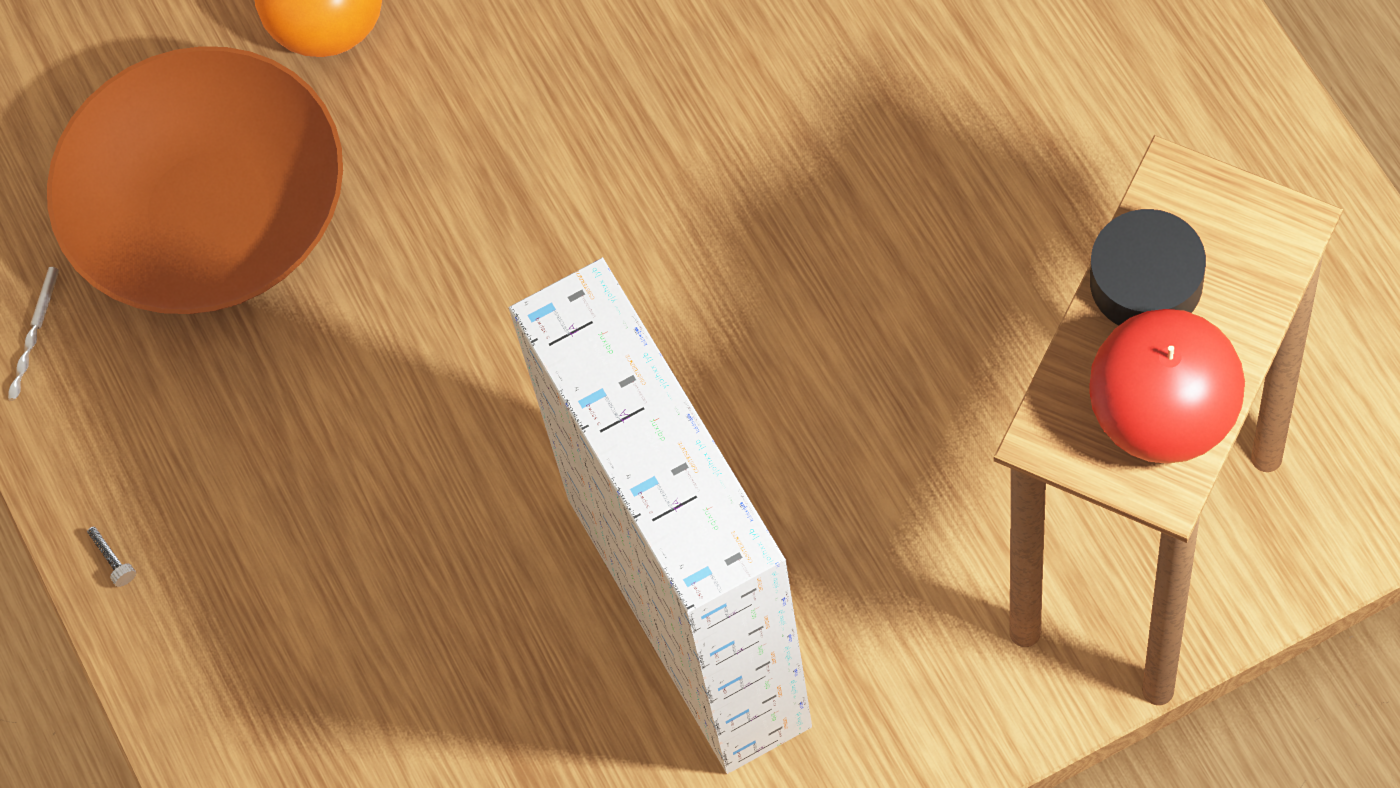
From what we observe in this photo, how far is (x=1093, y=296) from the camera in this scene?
169.0 cm

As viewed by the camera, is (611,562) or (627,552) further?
(611,562)

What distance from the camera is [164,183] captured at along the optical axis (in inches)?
82.28

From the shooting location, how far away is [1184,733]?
110.30 inches

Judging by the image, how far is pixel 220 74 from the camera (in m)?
2.089

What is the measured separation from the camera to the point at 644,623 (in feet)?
6.320

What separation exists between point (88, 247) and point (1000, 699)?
60.9cm

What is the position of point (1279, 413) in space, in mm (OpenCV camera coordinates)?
(319, 11, 1884)

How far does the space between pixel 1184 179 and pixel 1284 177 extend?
1.111 ft

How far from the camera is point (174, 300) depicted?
2040 mm

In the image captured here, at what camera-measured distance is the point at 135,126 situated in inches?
82.38

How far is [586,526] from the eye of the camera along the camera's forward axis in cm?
196.4

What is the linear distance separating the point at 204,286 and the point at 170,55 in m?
0.145

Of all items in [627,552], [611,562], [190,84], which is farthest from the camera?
[190,84]

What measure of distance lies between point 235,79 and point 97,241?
0.130 m

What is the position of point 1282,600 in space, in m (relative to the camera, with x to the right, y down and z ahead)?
(0.328, 0.116, 1.931)

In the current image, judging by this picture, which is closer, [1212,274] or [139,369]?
[1212,274]
